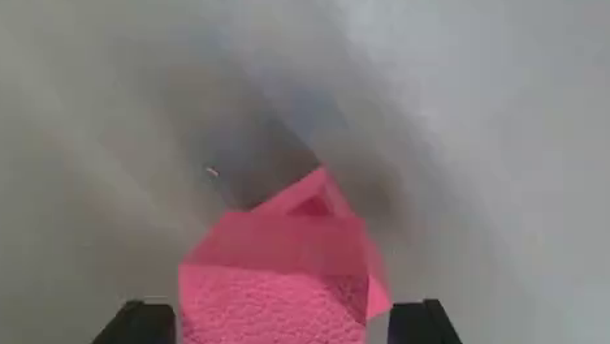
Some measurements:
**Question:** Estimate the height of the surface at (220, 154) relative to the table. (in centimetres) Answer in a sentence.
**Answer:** Measured up from the table, the surface at (220, 154) is at 0.0 cm.

